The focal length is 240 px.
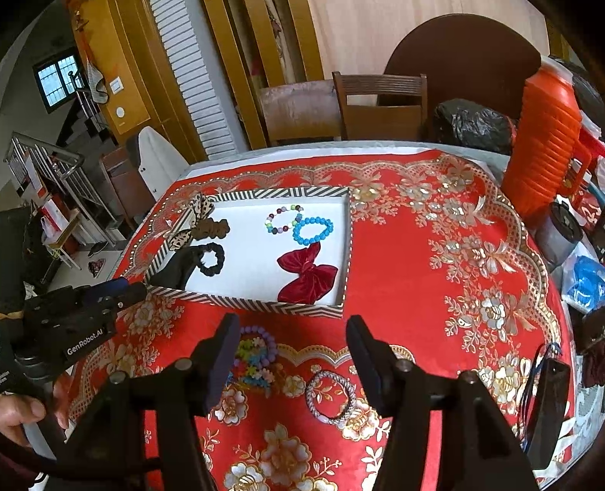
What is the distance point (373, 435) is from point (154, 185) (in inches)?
46.56

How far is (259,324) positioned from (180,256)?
0.607ft

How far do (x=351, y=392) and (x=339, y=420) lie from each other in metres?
0.034

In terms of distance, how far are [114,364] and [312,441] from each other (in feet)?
1.115

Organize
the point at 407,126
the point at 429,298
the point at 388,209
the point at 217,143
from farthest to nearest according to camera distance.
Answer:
the point at 217,143, the point at 407,126, the point at 388,209, the point at 429,298

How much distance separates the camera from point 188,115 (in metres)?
0.993

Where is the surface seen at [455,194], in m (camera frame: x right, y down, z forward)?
(0.319, -0.110, 0.403)

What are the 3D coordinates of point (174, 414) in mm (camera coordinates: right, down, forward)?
(-38, 50, 49)

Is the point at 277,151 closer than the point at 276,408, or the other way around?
the point at 276,408

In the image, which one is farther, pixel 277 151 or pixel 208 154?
pixel 208 154

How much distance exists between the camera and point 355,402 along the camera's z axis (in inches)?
7.97

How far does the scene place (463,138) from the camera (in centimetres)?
60.5

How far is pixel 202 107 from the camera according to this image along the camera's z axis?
970mm

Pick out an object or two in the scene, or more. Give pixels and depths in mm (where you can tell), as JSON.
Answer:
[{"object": "red floral tablecloth", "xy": [416, 265], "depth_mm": 312}, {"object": "orange ribbed jug", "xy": [546, 150]}, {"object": "blue bead bracelet", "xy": [313, 230]}, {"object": "multicolour bead bracelet", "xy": [282, 220]}, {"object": "grey woven bracelet", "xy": [331, 399]}, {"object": "striped-rim box", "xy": [263, 304], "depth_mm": 277}]

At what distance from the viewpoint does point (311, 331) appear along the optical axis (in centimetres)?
27.5

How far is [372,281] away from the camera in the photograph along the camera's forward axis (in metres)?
0.309

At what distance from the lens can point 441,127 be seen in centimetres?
66.5

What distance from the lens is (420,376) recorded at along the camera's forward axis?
0.068 m
